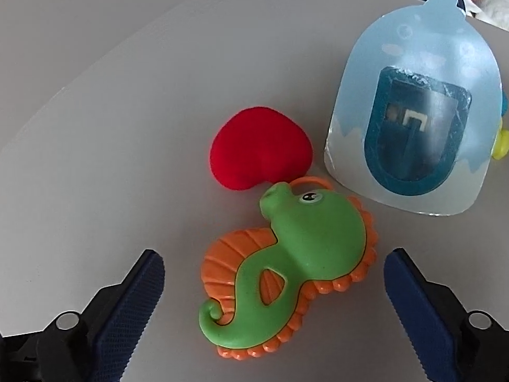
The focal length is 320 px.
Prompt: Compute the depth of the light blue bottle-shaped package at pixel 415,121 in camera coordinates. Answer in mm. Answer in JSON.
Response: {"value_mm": 137}

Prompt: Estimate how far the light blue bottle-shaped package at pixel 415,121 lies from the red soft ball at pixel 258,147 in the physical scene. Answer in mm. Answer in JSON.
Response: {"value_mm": 73}

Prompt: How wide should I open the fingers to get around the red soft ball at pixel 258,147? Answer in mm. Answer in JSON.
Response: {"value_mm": 46}

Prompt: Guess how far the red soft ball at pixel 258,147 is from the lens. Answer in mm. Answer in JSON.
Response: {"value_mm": 144}

